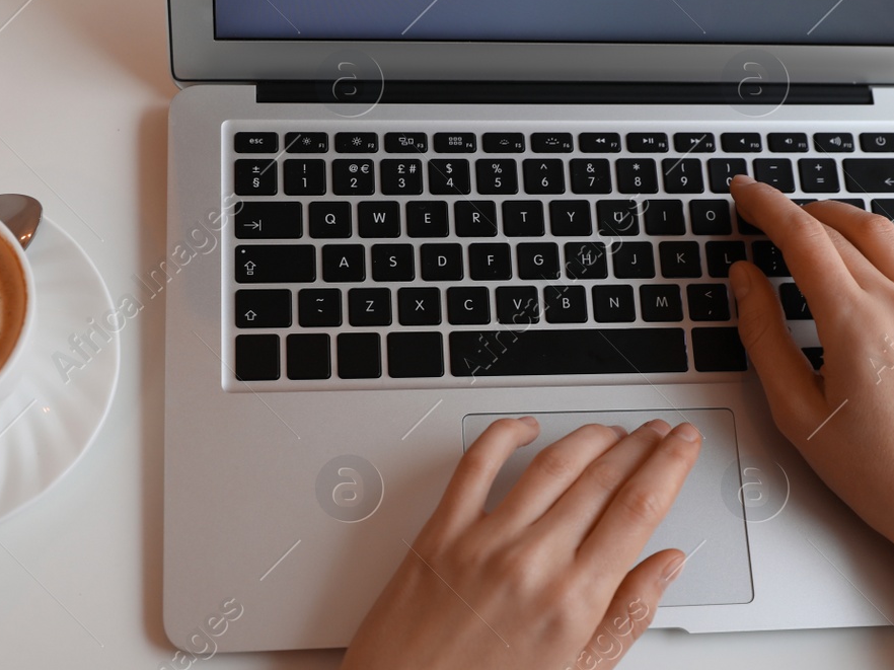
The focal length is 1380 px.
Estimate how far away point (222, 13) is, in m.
0.539
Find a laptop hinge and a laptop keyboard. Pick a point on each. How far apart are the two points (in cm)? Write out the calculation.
Laptop hinge: pixel (568, 89), depth ~ 58.2 cm
Laptop keyboard: pixel (517, 248), depth ~ 54.6 cm
Difference in the image plane ~ 7.1 cm
Depth difference = 58.2 - 54.6 = 3.6 cm
Distance = sqrt(difference in the image plane**2 + depth difference**2) = sqrt(7.1**2 + 3.6**2) = 8.0 cm
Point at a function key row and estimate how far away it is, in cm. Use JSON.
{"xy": [557, 142], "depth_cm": 57.0}
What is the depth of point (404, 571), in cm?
48.6
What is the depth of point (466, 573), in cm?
48.2
